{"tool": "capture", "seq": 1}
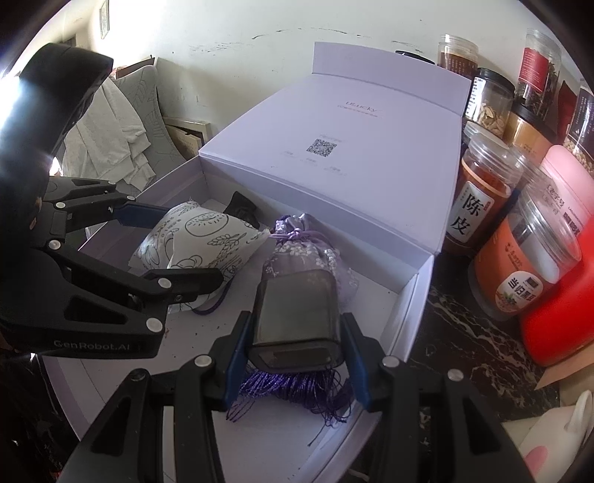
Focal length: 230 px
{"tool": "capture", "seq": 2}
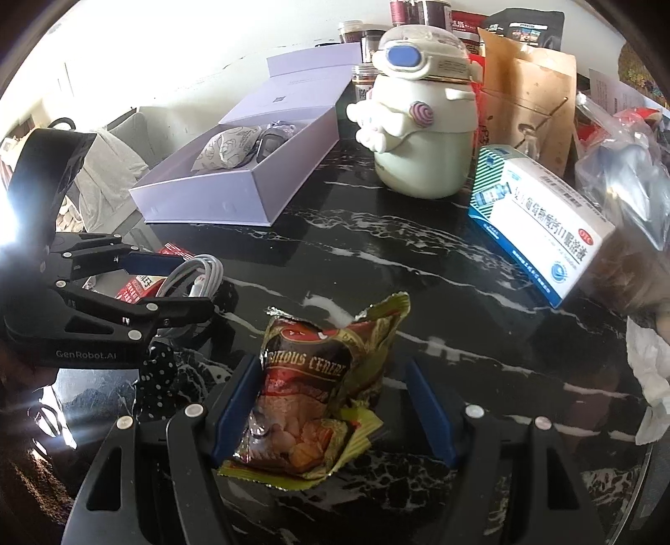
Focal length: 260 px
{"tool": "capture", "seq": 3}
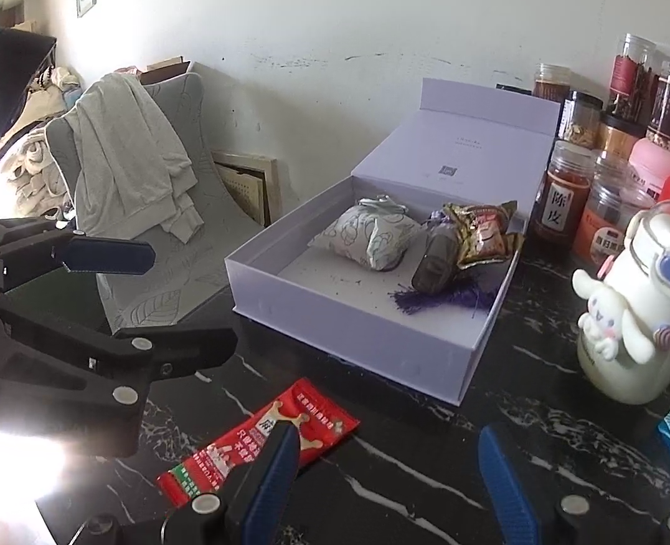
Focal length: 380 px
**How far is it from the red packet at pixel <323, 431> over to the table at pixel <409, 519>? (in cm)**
8.4

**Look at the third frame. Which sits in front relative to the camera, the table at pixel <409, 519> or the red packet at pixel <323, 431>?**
table

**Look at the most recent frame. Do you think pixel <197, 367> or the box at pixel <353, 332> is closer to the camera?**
pixel <197, 367>

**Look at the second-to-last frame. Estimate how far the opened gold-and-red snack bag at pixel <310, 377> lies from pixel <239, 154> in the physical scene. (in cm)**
33.8

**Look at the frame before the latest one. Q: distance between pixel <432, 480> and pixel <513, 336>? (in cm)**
10.2

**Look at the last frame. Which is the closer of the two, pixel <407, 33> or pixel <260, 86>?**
pixel <407, 33>

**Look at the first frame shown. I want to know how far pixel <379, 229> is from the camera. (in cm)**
14.1

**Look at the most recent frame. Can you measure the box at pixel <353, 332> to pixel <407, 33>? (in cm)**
61.9

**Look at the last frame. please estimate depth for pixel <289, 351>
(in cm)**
32.0

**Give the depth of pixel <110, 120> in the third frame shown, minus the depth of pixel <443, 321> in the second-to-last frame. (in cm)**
61.4

